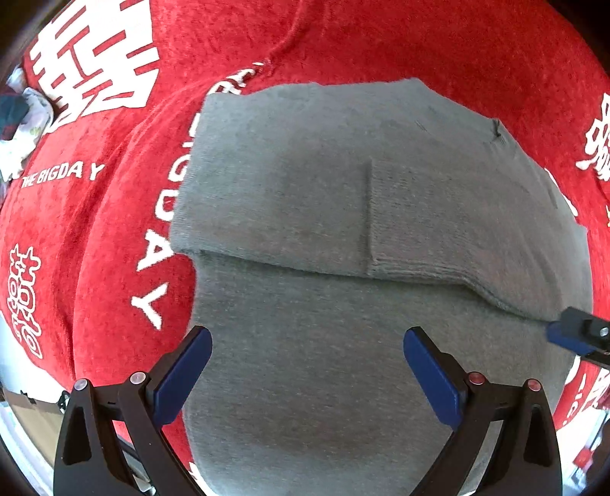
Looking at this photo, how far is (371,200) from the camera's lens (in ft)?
0.504

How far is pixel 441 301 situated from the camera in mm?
142

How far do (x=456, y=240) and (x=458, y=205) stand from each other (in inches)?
1.29

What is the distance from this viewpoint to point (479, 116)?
17.4 centimetres

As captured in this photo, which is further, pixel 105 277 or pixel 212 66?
pixel 212 66

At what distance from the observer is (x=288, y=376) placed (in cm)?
13.6

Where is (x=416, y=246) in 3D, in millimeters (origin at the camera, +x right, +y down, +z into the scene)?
(72, -8, 142)

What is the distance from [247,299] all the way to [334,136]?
0.456ft

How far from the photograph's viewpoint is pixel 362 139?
0.168 metres

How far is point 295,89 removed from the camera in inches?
7.02

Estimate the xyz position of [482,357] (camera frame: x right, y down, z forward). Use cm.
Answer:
(13.4, 7.5, 12.9)

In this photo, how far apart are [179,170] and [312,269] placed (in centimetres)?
14.1

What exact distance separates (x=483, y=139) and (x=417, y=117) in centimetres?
8.4

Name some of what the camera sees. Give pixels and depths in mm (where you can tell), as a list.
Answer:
- red cloth (95, 237)
- grey garment (342, 237): 150 mm

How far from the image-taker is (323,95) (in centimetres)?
17.7

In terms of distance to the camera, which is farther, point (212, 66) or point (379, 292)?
point (212, 66)

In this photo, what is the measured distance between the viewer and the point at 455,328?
0.136 metres
